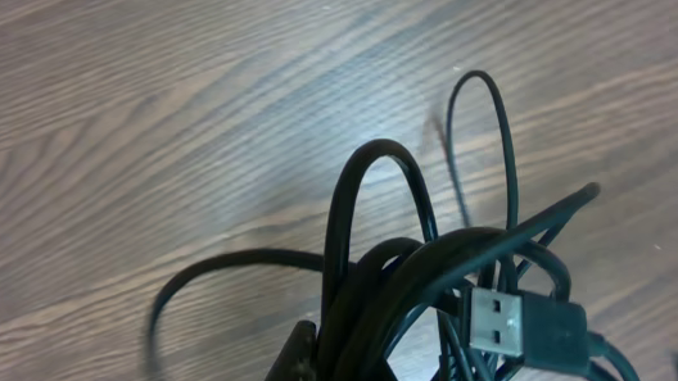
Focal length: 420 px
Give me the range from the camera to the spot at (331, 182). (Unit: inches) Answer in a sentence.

That's 12.9 inches.

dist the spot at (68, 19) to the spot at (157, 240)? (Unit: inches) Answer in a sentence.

I get 7.2 inches.

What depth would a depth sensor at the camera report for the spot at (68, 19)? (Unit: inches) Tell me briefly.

Approximately 12.6 inches.

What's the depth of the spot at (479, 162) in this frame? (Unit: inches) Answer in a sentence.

It's about 13.0 inches away.

